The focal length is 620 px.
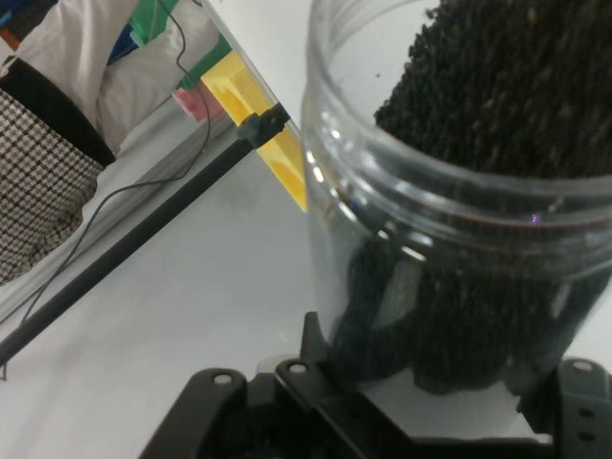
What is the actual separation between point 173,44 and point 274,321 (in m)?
0.918

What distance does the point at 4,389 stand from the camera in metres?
1.443

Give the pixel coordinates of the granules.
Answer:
(526, 75)

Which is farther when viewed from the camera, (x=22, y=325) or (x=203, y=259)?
(x=203, y=259)

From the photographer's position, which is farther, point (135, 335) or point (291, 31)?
point (135, 335)

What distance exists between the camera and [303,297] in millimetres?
1200

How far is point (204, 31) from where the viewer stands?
1.695 meters

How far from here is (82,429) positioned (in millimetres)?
1223

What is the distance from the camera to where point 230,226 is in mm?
1504

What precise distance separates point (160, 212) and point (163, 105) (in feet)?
6.192

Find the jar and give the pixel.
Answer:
(473, 247)

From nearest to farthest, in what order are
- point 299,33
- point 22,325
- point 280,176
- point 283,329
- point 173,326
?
1. point 299,33
2. point 22,325
3. point 280,176
4. point 283,329
5. point 173,326

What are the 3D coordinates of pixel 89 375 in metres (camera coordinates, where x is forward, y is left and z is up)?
(1.335, 0.462, -0.313)

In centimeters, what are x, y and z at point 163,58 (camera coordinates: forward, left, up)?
(170.8, 39.0, 46.9)

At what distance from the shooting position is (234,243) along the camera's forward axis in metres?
1.445

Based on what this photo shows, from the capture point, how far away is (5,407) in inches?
54.89

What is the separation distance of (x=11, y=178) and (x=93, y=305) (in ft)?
1.191

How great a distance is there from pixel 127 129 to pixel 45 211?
1.017 ft

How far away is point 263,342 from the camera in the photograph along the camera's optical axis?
3.819 ft
